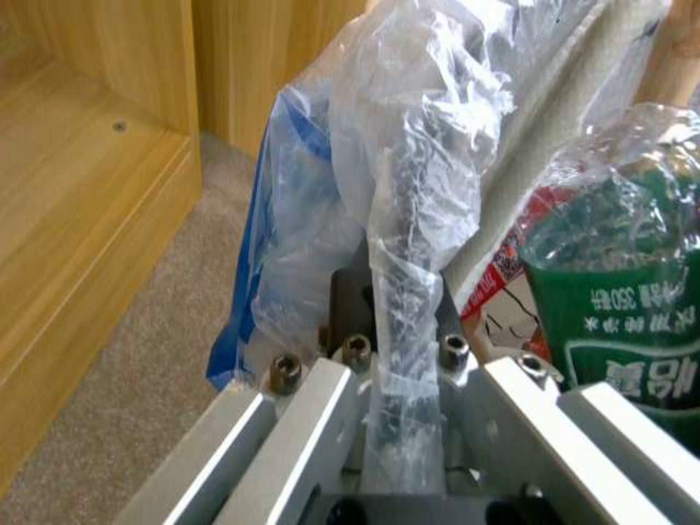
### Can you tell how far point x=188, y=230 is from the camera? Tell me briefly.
Maybe 0.485 m.

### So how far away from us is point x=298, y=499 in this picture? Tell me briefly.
The depth is 0.067 m.

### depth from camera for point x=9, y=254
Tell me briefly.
0.319 m from the camera.

